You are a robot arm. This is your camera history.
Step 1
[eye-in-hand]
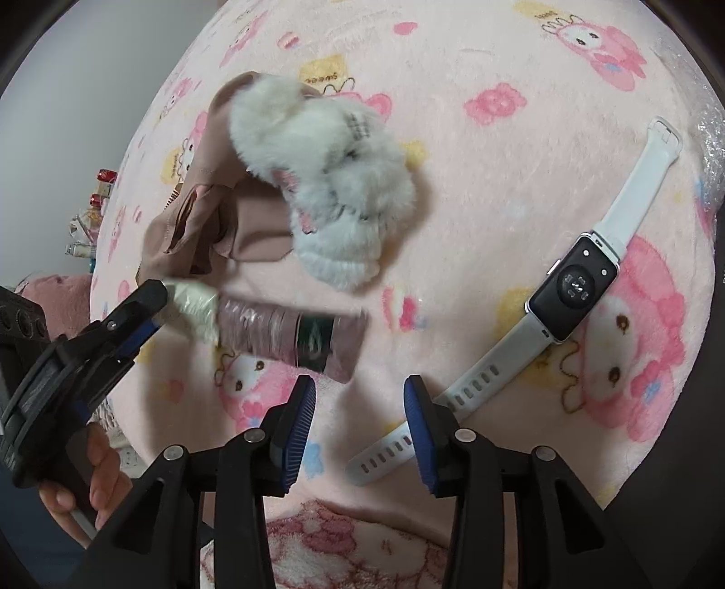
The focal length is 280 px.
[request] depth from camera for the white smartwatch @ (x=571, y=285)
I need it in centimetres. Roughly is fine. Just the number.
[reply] 8
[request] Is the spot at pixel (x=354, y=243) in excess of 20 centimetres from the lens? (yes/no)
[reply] No
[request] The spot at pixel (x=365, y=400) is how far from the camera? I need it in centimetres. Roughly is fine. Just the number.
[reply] 13
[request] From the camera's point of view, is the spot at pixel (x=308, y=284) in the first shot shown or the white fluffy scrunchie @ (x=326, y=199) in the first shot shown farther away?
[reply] spot at pixel (x=308, y=284) in the first shot shown
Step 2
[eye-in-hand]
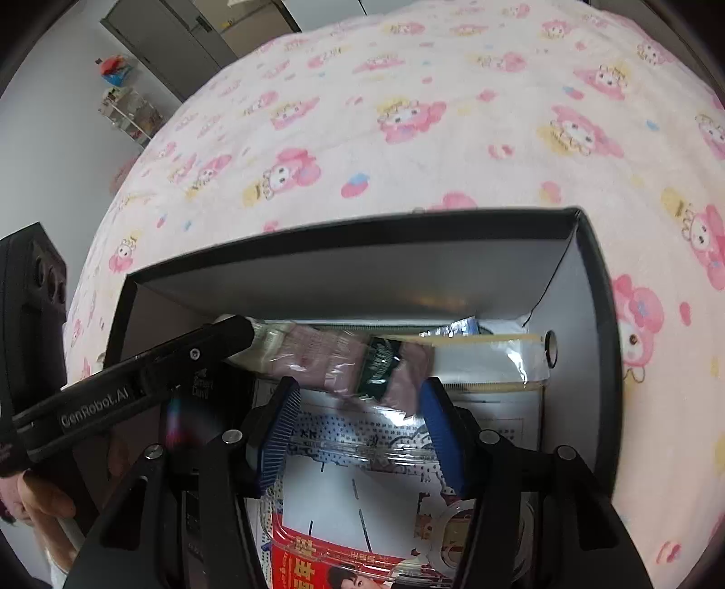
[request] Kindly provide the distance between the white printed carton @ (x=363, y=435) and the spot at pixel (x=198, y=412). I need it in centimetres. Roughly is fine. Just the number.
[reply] 13
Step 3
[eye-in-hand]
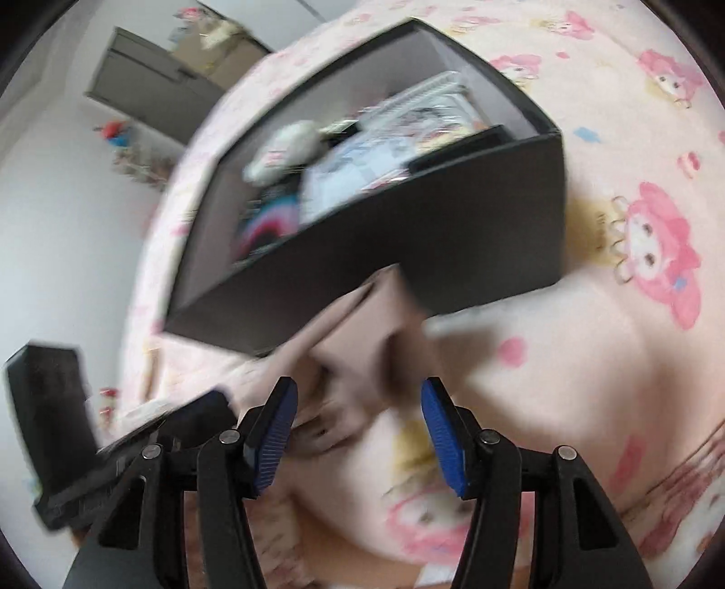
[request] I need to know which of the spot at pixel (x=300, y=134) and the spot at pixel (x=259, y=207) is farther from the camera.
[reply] spot at pixel (x=259, y=207)
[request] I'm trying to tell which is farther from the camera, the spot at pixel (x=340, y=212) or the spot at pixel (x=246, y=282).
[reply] spot at pixel (x=246, y=282)
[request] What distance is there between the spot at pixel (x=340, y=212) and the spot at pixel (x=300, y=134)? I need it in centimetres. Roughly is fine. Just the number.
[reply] 19
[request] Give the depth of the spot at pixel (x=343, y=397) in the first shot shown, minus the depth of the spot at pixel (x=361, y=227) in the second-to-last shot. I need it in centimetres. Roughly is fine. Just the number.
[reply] 3
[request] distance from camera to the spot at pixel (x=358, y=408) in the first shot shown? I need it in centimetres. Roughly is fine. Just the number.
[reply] 13
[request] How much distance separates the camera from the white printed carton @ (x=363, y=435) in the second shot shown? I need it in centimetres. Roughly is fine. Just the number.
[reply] 13
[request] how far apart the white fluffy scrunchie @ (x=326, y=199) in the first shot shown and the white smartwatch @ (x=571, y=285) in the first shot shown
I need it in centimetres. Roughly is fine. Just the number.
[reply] 9
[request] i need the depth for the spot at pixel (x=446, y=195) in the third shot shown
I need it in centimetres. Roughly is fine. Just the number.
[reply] 8
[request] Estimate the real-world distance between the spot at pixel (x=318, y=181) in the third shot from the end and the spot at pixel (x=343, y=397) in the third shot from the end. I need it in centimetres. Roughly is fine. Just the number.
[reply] 10
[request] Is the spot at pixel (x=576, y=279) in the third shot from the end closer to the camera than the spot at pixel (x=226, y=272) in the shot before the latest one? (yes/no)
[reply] Yes
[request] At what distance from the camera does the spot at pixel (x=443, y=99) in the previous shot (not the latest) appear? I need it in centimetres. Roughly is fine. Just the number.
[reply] 24
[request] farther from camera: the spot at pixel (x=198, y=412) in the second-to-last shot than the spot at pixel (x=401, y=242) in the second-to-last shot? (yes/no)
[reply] Yes
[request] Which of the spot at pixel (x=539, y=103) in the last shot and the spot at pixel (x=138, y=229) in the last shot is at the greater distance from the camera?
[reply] spot at pixel (x=138, y=229) in the last shot
